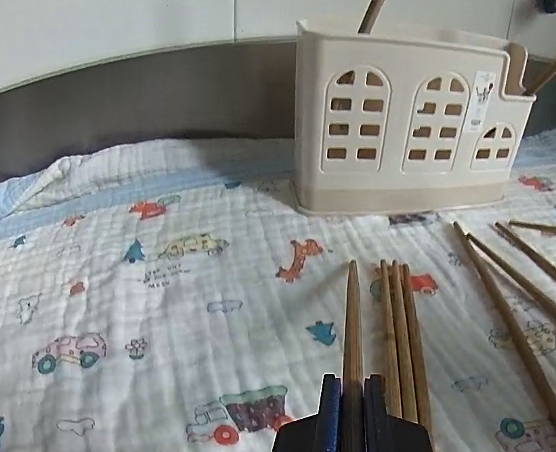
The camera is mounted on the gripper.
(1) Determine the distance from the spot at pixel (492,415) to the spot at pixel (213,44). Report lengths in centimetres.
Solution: 37.0 centimetres
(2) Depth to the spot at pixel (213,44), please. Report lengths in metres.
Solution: 0.365 metres
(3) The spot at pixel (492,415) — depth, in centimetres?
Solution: 17.8 centimetres
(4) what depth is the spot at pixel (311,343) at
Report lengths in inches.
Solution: 8.9 inches
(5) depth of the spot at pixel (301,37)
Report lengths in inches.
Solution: 10.4 inches
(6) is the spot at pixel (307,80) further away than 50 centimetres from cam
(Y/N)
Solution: N
